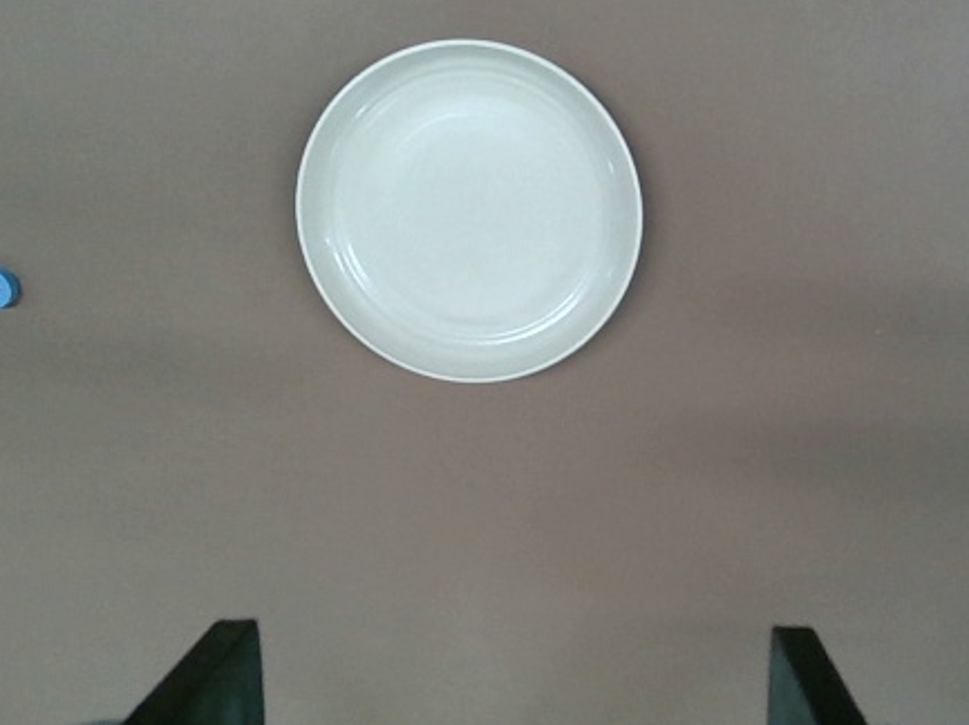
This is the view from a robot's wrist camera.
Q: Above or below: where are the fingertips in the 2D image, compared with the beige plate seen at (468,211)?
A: In the 2D image, the fingertips are below the beige plate seen at (468,211).
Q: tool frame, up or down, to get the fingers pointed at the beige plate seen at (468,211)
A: To aim directly at the beige plate seen at (468,211), the end effector must shift, in its own frame, up.
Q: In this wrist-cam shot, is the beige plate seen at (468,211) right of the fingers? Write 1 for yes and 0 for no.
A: 0
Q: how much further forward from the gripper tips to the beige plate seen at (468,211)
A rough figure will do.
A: The axial distance from the jaws to the beige plate seen at (468,211) is 37cm.
